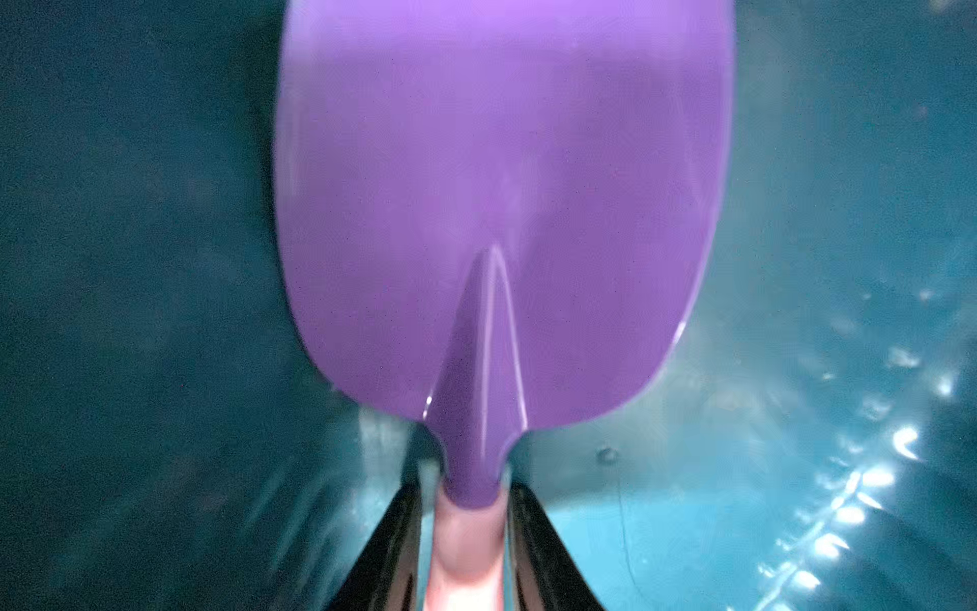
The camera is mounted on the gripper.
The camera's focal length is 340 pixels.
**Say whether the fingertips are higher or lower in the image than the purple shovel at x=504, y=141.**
lower

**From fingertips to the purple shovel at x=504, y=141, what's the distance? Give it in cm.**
8.6

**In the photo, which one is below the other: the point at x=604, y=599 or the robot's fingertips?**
the point at x=604, y=599

